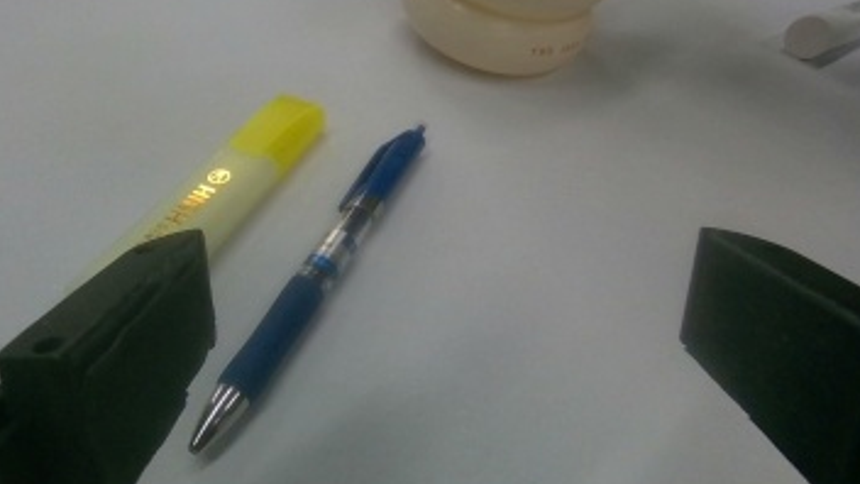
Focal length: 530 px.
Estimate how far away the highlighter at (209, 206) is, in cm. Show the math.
Actual size ≈ 2.4 cm
Edges: (186, 180), (232, 231)
Size in the image = √((232 − 186)² + (231 − 180)²) = 69 px
Depth = focal length × actual size ÷ size in the image = 530 × 2.4 ÷ 69 = 18.4 cm
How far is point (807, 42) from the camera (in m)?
0.31
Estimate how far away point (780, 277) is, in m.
0.07
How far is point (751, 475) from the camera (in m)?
0.14
